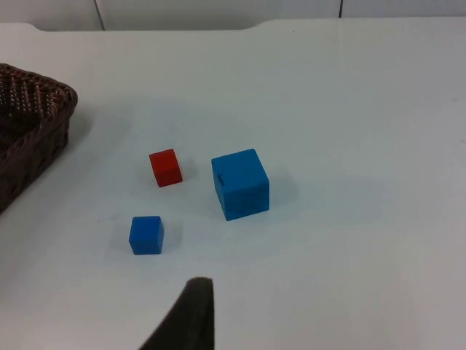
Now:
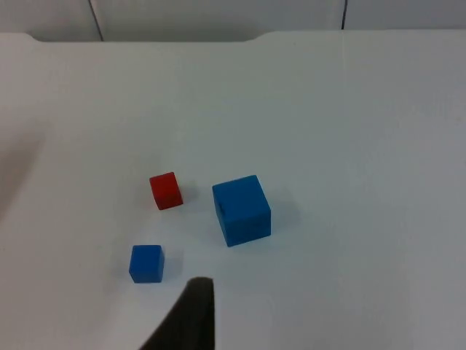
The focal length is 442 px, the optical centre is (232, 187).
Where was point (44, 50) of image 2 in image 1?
[46, 40]
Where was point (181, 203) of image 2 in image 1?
[181, 180]
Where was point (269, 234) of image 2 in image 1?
[267, 208]
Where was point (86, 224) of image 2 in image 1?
[86, 200]
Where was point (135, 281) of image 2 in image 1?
[134, 253]
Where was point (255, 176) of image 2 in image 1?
[253, 150]
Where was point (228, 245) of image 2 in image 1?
[227, 219]
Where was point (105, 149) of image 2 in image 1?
[105, 130]
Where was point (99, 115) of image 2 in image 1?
[100, 99]
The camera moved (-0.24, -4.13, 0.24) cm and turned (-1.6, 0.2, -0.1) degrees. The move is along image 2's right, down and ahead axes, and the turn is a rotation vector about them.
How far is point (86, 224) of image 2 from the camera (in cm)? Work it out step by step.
In image 1: (86, 200)
Lens distortion: small
Without the rotation = (86, 200) rotated by (1.6, -0.2, 0.1) degrees = (84, 187)
Disparity in y = 187 − 224 = -37 px
Pixels from centre = 187 − 187 = 0 px
Depth = (focal length × move down − pixels from centre × move ahead) / disparity = (442 × (-4.13) − 0 × 0.24) / (-37) = (-1825.46 − 0) / (-37) = -1825.46 / (-37) = 49.3 cm
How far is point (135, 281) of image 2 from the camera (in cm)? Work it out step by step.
In image 1: (134, 253)
Lens distortion: small
Without the rotation = (134, 253) rotated by (1.6, -0.2, 0.1) degrees = (133, 240)
Disparity in y = 240 − 281 = -41 px
Pixels from centre = 240 − 187 = 53 px
Depth = (focal length × move down − pixels from centre × move ahead) / disparity = (442 × (-4.13) − 53 × 0.24) / (-41) = (-1825.46 − 12.72) / (-41) = -1838.18 / (-41) = 44.8 cm
